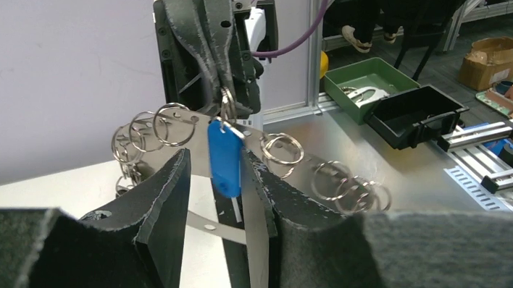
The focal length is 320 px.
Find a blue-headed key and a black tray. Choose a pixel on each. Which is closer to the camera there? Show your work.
Blue-headed key: at (225, 142), depth ≈ 15.9 cm
Black tray: at (406, 108), depth ≈ 80.0 cm
Comparison: 15.9 < 80.0
Answer: blue-headed key
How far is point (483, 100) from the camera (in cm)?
208.2
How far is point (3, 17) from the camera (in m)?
0.640
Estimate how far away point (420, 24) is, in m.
1.701
